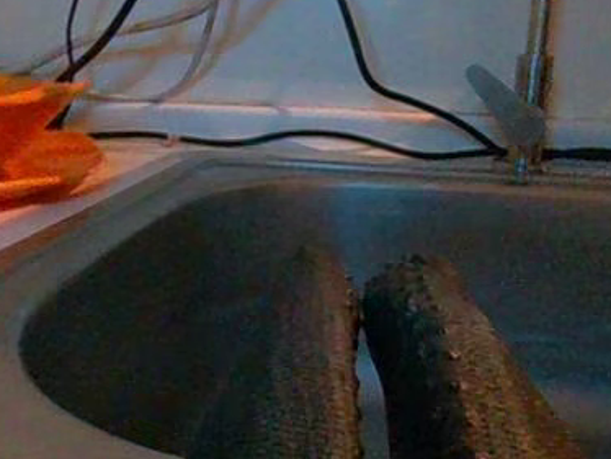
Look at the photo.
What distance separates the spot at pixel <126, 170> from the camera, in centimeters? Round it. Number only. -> 49
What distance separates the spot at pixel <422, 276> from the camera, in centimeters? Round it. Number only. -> 9
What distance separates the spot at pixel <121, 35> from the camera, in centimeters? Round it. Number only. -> 56
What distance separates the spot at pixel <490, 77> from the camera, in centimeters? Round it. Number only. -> 46
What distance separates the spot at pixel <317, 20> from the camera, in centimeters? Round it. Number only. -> 54
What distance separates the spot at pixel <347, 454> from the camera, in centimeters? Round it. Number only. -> 6
